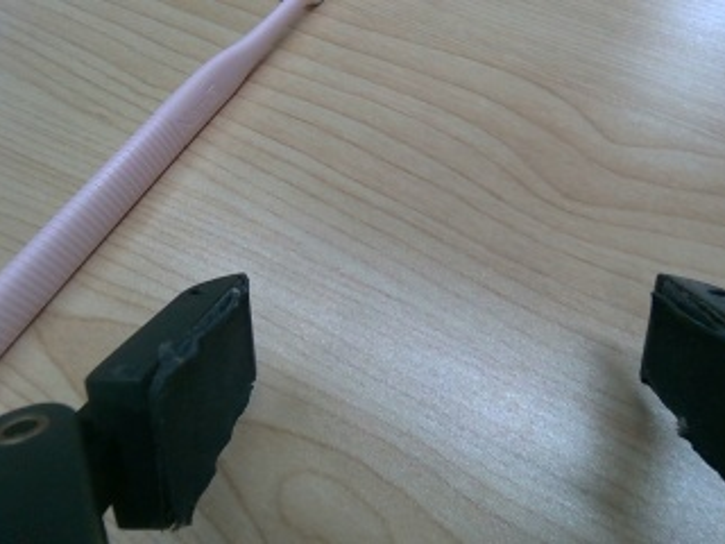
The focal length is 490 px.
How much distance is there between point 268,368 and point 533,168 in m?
0.088

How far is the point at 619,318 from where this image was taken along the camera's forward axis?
0.363ft

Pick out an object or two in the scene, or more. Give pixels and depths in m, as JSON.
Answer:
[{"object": "pink toothbrush", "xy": [96, 214], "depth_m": 0.135}]

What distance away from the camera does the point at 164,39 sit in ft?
0.598

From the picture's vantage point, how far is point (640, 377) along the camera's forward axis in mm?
102

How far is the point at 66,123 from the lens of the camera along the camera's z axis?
0.166 m

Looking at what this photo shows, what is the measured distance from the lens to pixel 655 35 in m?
0.156

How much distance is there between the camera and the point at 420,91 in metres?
0.155

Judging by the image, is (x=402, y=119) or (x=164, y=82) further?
(x=164, y=82)

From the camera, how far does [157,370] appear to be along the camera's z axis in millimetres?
65

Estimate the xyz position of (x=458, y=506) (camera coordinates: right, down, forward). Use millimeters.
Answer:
(19, 47, 97)

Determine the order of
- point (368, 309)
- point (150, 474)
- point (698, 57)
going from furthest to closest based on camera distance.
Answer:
point (698, 57)
point (368, 309)
point (150, 474)

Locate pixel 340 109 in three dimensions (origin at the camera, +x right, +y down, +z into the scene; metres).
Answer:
(-0.006, -0.050, 0.154)

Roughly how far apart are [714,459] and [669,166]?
9.0cm

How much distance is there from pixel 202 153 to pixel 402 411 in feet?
0.321

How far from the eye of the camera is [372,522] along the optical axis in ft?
0.319

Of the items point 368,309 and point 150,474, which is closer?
point 150,474

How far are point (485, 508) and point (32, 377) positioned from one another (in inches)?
4.23
